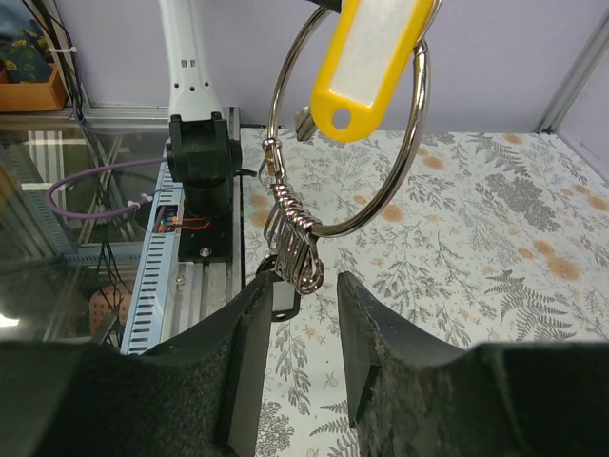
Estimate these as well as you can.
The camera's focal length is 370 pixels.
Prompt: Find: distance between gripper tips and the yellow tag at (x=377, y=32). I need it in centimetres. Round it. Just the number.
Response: 9

